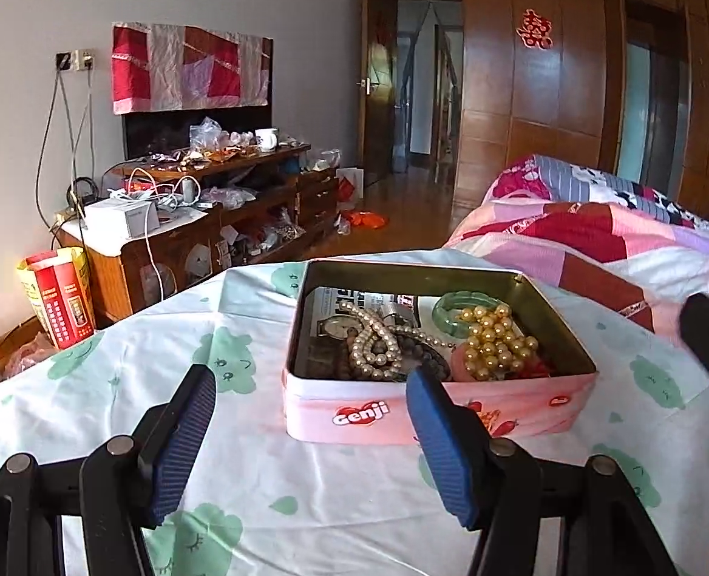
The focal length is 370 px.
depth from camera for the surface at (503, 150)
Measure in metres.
2.732 metres
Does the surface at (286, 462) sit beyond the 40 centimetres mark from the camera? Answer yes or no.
no
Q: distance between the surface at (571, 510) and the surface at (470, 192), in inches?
126.5 inches
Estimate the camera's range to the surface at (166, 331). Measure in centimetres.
26.5 centimetres
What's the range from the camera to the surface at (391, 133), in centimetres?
371.1 centimetres
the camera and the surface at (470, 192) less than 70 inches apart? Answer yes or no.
no
